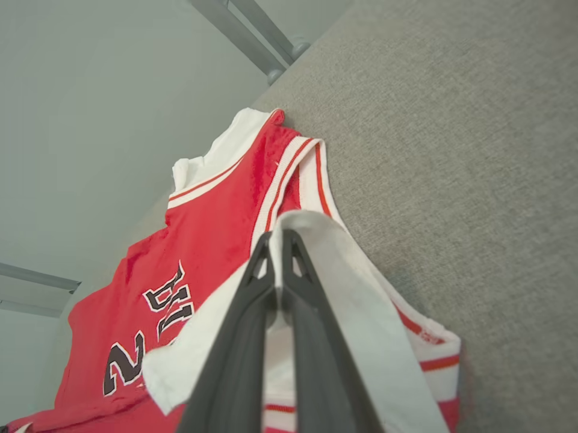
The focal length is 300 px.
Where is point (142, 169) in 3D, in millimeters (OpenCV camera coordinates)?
(-362, -118, 712)

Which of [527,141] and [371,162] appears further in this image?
[371,162]

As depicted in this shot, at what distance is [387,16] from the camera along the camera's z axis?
0.742 feet

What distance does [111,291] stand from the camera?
13.03 inches

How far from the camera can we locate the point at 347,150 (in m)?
0.190

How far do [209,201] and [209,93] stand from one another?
43.3 cm

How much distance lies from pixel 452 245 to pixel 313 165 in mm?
100

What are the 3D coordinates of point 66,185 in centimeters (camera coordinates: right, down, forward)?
(-55.5, -7.8, 70.1)

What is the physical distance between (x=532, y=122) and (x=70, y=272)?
3.953ft

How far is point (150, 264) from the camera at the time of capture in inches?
11.18

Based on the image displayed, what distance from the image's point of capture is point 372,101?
7.66 inches

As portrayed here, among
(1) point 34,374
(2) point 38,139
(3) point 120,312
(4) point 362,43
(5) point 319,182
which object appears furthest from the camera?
(1) point 34,374

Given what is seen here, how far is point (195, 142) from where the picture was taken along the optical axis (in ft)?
2.257

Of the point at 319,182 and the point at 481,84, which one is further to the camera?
the point at 319,182

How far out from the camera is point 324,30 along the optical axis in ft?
1.847

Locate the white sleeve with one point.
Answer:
(329, 252)

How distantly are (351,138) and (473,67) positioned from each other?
0.071m

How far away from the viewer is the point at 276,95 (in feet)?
0.990
